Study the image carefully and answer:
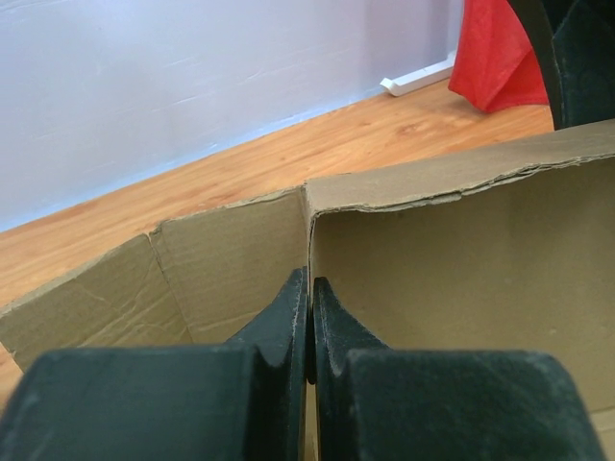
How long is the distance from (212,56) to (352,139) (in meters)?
0.237

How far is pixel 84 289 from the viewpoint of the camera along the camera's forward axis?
0.132 m

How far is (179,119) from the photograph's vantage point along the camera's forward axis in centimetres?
56.6

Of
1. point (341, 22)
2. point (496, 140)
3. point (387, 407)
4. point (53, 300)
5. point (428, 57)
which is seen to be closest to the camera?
point (387, 407)

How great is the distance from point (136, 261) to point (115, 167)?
1.569 ft

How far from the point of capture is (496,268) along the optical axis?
0.621 feet

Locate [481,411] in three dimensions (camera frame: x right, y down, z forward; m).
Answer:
(0.014, 0.015, 0.031)

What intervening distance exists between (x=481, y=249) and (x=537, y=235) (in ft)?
0.099

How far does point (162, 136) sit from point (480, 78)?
0.469 metres

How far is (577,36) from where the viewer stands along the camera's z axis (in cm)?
16.4

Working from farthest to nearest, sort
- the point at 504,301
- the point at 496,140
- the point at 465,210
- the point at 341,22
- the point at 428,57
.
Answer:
the point at 428,57 > the point at 341,22 > the point at 496,140 > the point at 504,301 > the point at 465,210

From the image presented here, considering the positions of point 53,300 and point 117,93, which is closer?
point 53,300

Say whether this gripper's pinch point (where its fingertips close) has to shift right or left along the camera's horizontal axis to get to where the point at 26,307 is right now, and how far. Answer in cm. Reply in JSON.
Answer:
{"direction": "left", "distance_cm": 8.8}

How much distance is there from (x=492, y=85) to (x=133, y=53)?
19.20 inches

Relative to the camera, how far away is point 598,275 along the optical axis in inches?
7.91

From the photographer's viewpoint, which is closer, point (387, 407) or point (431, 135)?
point (387, 407)

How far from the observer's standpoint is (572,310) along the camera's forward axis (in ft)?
0.676

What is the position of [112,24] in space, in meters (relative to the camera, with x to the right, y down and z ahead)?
(-0.253, -0.265, 0.468)

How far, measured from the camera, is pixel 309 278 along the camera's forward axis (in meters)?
0.135

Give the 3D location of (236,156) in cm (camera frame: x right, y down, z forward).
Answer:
(-11.8, -12.0, 57.8)

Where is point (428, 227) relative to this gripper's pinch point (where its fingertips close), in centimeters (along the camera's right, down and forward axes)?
(5.4, -2.2, 2.5)

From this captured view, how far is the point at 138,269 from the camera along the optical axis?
152mm

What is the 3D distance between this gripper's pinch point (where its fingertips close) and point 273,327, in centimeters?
6.0

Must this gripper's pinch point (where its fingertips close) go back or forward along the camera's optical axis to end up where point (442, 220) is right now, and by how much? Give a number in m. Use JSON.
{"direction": "forward", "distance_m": 0.025}

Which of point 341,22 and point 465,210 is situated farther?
point 341,22

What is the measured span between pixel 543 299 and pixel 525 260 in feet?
0.095

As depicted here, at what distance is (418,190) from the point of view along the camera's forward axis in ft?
0.393
